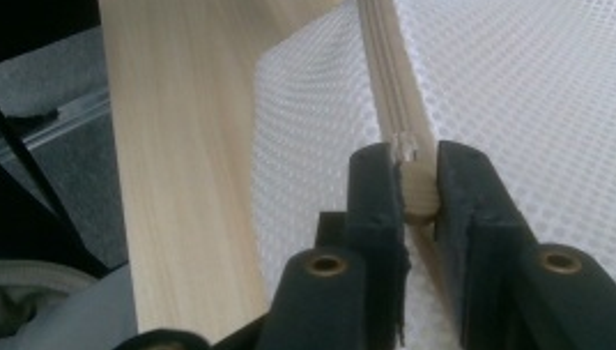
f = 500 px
What's the depth of the zipper at pixel [382, 47] in this frame, in cm? Answer in JSON. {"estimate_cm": 15.5}
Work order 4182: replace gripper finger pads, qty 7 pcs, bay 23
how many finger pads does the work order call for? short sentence The work order calls for 7 pcs.
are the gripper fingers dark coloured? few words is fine Yes, they're dark.
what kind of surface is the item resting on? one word Table
In this picture, how far from the camera is the spot at [322, 125], in cm? Answer in JSON. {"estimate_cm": 17.1}
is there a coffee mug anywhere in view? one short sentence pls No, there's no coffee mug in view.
